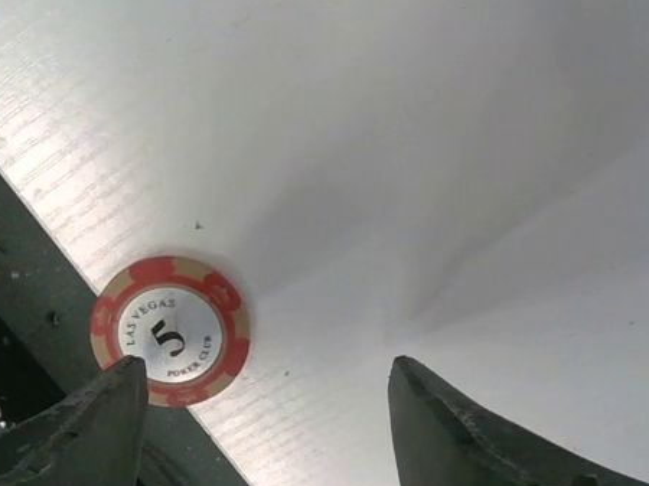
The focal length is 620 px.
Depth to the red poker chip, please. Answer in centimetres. 15.5 cm
